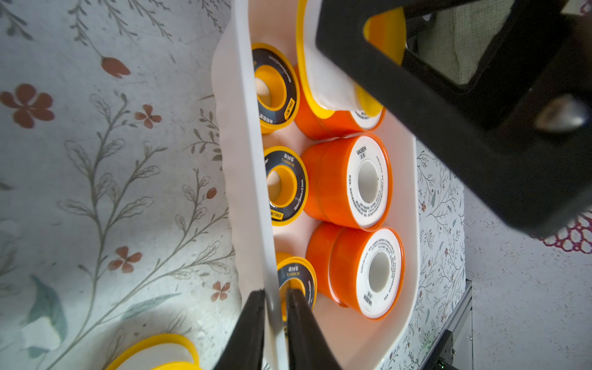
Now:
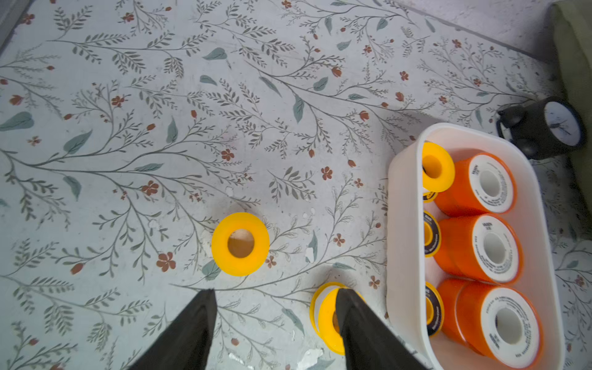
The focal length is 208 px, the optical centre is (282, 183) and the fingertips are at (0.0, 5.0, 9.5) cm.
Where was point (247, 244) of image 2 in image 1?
out of view
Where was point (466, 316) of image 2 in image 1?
[340, 277]
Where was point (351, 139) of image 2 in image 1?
out of view
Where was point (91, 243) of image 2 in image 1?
out of view
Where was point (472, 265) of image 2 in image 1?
[346, 214]
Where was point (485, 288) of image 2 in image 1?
[360, 238]
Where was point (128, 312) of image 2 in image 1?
out of view
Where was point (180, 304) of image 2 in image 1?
out of view
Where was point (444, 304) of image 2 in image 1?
[316, 273]
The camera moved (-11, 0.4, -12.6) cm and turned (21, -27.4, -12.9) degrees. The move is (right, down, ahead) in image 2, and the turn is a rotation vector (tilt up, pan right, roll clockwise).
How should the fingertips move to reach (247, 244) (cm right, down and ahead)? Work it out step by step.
Same point in image 1: out of view, so can't triangulate
Estimated depth ≈ 22.9 cm
Right of the camera ≈ -3.9 cm
Down from the camera ≈ 6.4 cm
Offset = (right, down, depth) - fingertips = (-3.9, 6.4, 22.9) - (0.0, 5.0, 9.5) = (-3.9, 1.4, 13.4) cm
Between the fingers? no
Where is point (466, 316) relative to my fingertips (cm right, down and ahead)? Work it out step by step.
Same point in image 1: (340, 277)
Lens distortion: small
Corrected for the turn = (340, 277) rotated by (-21, 27.4, 12.9) degrees = (474, 496)
Shift in y = 496 - 316 = 180 px
Pixels from centre = 496 - 183 = 313 px
Depth = (focal length · move down - pixels from centre · move ahead) / shift = (208 · 0.4 - 313 · (-12.6)) / 180 = (83.2 - (-3943.8)) / 180 = 4027 / 180 = 22.4 cm
Right of the camera ≈ 20.0 cm
Down from the camera ≈ 13.5 cm
Offset = (right, down, depth) - fingertips = (20.0, 13.5, 22.4) - (0.0, 5.0, 9.5) = (20.0, 8.5, 12.9) cm
Between the fingers? no
